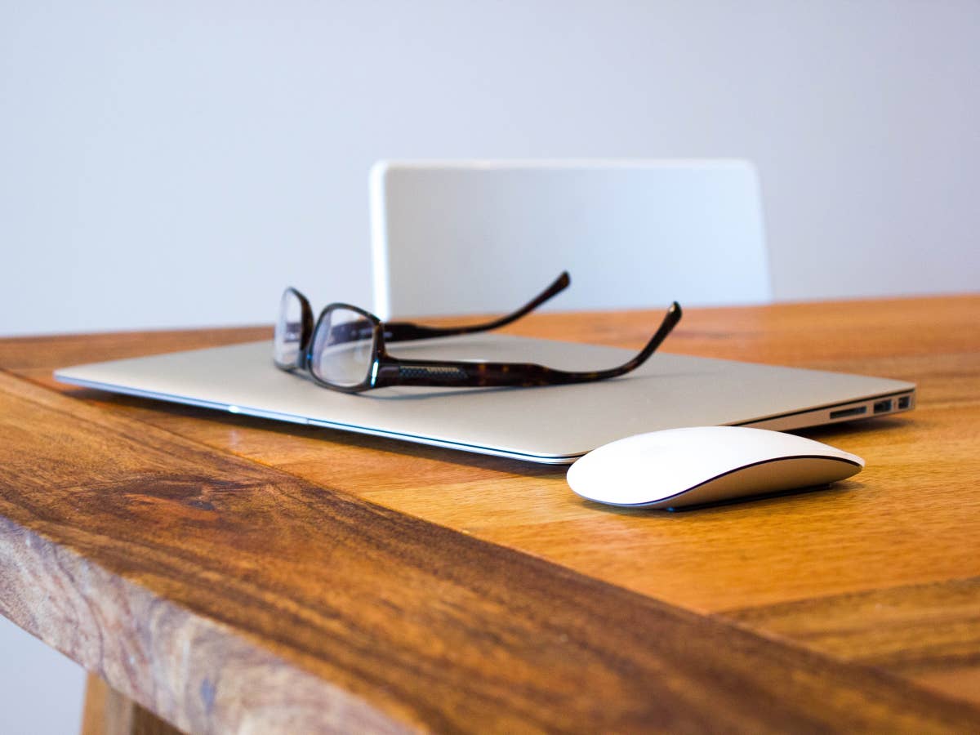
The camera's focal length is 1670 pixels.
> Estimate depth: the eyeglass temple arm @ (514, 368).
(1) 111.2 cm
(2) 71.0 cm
2
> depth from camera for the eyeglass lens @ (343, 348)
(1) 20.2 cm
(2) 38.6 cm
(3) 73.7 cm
3
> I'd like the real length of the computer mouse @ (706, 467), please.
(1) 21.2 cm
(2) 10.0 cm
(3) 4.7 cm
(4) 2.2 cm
2
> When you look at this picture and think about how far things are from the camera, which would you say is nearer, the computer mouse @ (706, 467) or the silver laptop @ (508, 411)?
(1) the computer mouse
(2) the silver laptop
1
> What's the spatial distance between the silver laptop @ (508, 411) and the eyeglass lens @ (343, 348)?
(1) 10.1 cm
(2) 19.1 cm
1
